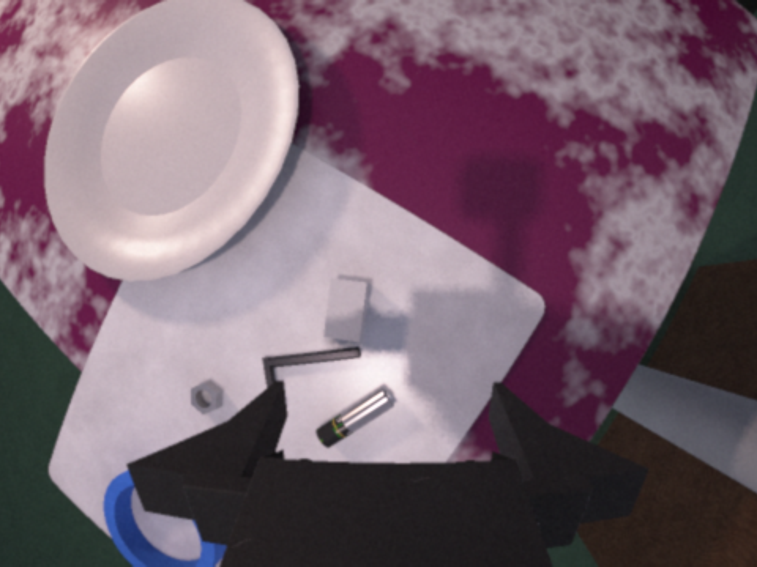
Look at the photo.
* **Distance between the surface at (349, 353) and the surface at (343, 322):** 0.022 m
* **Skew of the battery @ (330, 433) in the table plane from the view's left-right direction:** 35 deg
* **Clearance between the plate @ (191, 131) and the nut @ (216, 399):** 0.073 m
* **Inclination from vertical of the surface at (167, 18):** 62 deg
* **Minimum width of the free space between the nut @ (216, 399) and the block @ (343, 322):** 0.083 m
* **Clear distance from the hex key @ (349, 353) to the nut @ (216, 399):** 0.033 m
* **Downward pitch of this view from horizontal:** 84 deg
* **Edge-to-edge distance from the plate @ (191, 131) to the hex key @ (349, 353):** 0.072 m
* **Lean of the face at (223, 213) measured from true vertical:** 62 deg
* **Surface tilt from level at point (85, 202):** 26 deg
